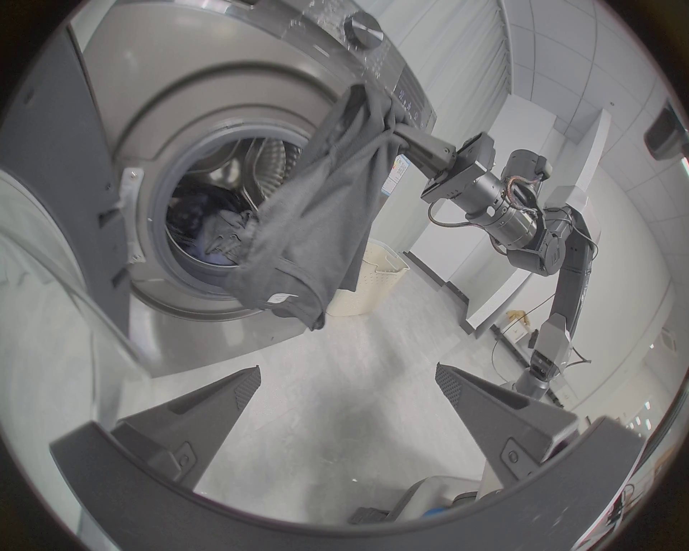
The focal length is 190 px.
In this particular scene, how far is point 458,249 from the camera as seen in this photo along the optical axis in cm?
216.0

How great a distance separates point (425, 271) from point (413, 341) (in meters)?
1.648

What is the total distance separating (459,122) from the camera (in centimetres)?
121.8

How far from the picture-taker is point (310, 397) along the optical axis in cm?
54.8

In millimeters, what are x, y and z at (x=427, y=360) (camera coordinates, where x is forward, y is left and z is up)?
(1015, -513, -514)

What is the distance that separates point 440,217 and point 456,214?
204mm

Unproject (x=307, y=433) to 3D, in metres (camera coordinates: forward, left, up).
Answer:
(0.446, 0.107, -0.469)

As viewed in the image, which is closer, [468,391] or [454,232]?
[468,391]

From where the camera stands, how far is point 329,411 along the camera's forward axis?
0.537 m

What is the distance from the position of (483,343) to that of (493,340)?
421 mm

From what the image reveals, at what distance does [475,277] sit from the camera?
2.173 metres

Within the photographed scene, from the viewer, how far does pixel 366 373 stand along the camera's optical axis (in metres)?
0.738

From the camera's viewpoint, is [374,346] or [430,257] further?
[430,257]

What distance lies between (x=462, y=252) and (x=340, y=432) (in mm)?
2394

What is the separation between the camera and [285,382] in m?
0.547

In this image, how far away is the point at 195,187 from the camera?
37.6cm
